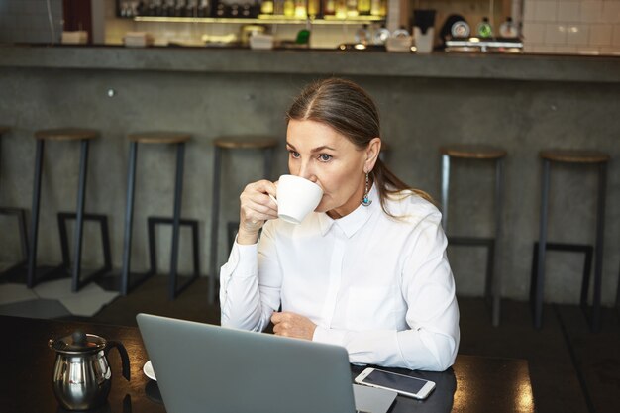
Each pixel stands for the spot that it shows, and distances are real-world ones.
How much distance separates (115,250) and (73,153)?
594 mm

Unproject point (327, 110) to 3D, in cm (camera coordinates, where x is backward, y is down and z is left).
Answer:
(-165, -20, -4)

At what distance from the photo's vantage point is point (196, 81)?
4262 mm

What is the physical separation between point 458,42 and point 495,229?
1160 millimetres

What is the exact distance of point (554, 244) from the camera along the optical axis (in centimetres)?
411

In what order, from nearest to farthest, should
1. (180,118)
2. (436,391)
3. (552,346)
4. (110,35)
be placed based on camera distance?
(436,391), (552,346), (180,118), (110,35)

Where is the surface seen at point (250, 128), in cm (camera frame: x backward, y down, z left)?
(-423, -41, 32)

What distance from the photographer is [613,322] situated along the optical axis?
3.88 metres

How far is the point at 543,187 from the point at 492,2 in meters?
3.44

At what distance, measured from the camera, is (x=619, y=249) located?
407 centimetres

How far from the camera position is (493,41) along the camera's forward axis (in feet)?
15.0

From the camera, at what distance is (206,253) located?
444cm

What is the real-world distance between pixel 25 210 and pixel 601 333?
317 centimetres

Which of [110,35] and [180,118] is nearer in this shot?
[180,118]

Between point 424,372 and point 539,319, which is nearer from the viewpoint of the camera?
point 424,372

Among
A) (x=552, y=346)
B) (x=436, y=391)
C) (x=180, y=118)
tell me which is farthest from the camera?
(x=180, y=118)

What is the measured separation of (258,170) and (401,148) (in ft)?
2.53

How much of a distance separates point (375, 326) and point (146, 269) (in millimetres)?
2985

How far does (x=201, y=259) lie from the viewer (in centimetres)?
446

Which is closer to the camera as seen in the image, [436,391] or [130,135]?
[436,391]

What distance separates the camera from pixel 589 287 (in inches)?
162

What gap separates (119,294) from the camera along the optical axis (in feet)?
13.6

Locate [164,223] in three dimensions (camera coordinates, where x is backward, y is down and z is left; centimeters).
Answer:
(-445, 9, 81)
